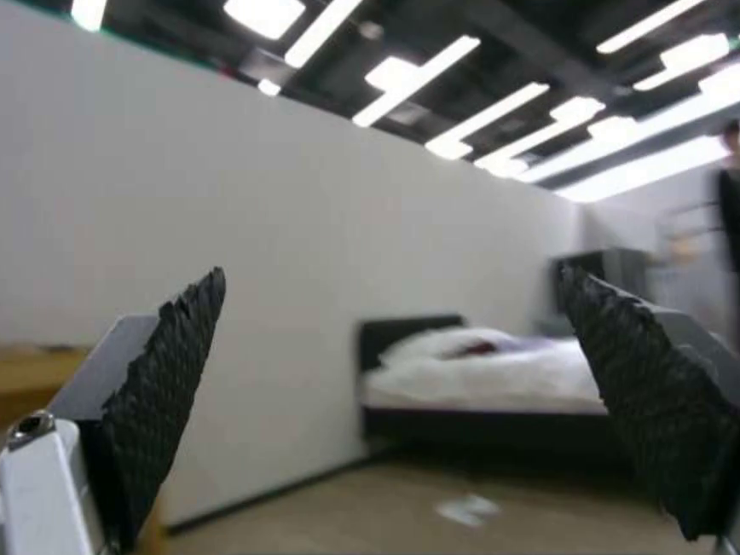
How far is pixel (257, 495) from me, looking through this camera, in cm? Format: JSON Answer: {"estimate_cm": 256.2}
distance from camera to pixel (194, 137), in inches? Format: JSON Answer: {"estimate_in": 101.6}
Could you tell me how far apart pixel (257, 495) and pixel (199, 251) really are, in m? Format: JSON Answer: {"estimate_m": 1.193}
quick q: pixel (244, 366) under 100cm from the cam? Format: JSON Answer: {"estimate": false}
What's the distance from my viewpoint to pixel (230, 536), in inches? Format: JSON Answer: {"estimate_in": 84.0}
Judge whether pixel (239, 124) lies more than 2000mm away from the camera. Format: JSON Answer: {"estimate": true}
